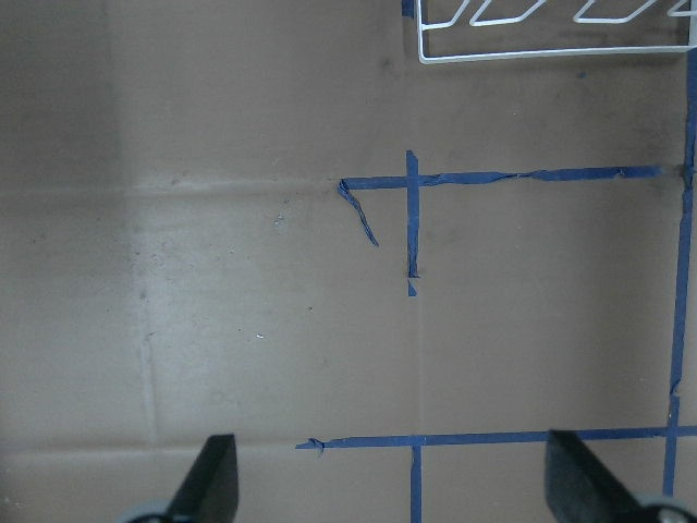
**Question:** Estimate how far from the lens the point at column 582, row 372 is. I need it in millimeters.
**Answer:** About 467 millimeters

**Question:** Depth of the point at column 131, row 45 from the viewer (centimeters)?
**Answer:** About 42.7 centimeters

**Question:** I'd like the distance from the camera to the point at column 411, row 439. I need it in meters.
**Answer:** About 0.479 meters

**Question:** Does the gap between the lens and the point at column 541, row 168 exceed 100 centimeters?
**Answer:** No

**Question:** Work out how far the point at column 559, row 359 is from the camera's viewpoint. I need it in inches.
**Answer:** About 18.3 inches

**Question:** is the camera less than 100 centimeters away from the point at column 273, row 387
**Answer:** Yes

